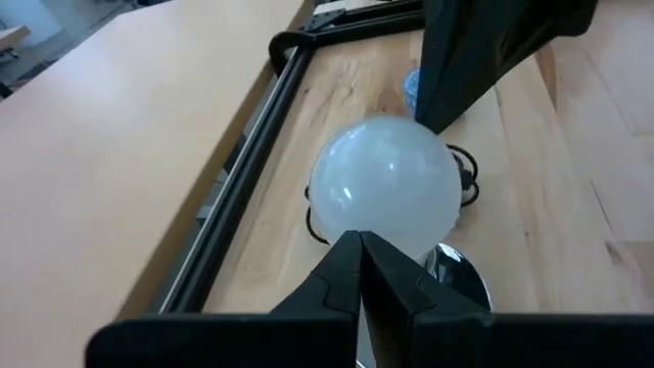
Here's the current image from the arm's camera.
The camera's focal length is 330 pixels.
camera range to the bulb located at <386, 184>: 12.1 centimetres.
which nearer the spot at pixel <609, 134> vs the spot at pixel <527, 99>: The spot at pixel <609, 134>.
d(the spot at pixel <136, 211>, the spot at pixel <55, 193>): 17.1 centimetres.
